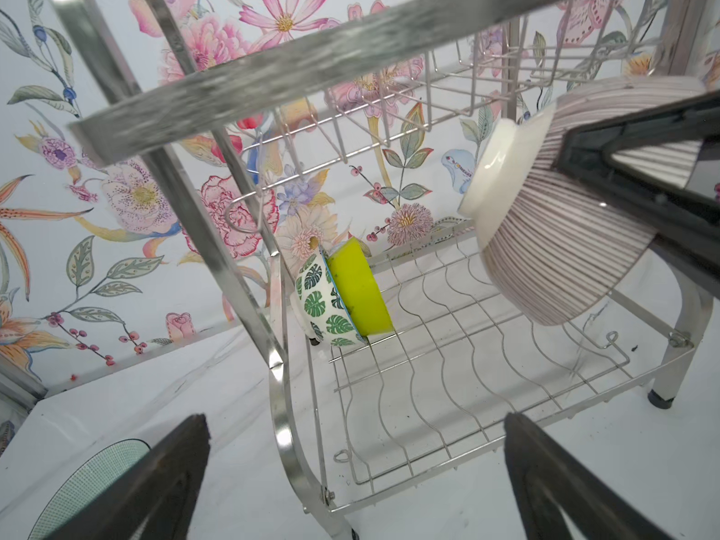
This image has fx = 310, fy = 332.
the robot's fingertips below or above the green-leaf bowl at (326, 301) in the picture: below
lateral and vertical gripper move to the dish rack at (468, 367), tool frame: right by 13.5 cm, then down by 18.0 cm
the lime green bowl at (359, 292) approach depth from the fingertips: 20.0 cm
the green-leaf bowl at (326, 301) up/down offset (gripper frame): down by 8.2 cm
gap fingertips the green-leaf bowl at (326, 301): 21.0 cm
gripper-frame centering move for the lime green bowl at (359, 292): right by 0.6 cm, then down by 7.7 cm
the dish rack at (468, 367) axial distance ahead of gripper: 20.6 cm
